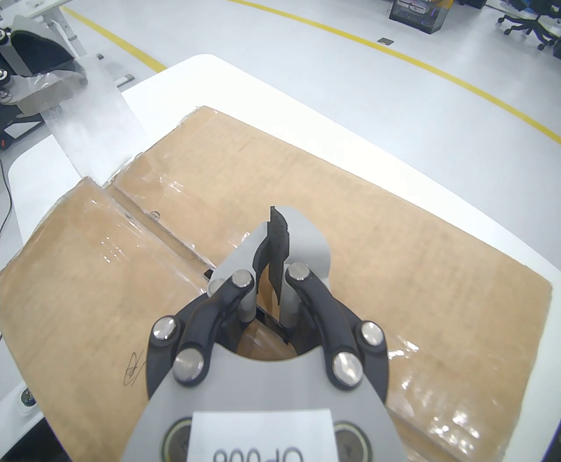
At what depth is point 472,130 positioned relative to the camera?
121.9 cm

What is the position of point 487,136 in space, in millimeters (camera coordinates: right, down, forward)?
(1350, -549, 1191)

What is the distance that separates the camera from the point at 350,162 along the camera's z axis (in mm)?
368

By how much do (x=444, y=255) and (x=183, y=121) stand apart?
23.7cm

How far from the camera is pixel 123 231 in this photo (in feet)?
0.47

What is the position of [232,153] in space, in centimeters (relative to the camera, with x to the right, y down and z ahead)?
(-3.4, -5.9, 17.5)

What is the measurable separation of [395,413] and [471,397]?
0.04 m

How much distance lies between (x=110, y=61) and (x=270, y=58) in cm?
147.3

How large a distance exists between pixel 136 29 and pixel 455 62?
10.161 feet

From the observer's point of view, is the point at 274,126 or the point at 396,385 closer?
the point at 396,385

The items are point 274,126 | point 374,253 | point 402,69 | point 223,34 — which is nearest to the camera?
point 374,253

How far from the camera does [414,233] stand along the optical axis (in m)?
0.13

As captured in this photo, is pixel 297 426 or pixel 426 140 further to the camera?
pixel 426 140

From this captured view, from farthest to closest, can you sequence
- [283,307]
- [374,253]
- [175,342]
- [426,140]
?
[426,140] → [374,253] → [283,307] → [175,342]

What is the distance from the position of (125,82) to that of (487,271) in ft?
7.32

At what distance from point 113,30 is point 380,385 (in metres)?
3.49

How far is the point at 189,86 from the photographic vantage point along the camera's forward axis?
0.51 metres

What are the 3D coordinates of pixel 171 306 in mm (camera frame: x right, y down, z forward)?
(-58, 47, 119)

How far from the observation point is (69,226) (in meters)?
0.15

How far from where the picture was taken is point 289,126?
0.42 m

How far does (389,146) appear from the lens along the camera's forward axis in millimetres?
1185

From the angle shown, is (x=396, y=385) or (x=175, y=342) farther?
(x=396, y=385)

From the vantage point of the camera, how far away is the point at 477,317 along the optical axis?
10.8 cm
